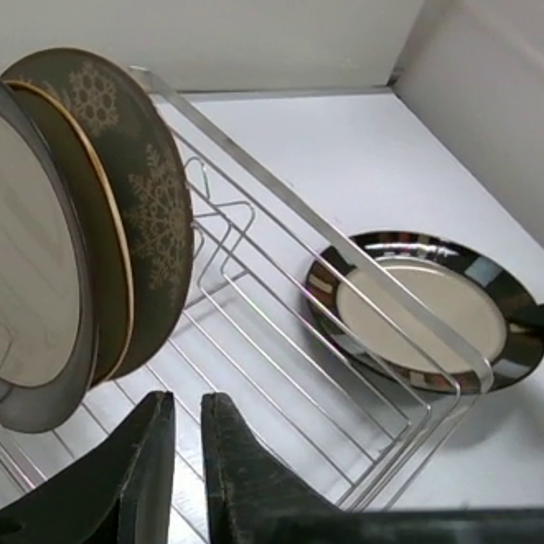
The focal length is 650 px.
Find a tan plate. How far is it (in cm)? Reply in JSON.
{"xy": [76, 157], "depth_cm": 32.8}
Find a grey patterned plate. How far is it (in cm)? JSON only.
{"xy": [131, 137], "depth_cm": 35.5}
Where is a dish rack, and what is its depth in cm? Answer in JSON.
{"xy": [358, 434], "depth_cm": 52.6}
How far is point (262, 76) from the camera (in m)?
0.848
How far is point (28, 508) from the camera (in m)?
0.081
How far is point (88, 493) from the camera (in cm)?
8.6
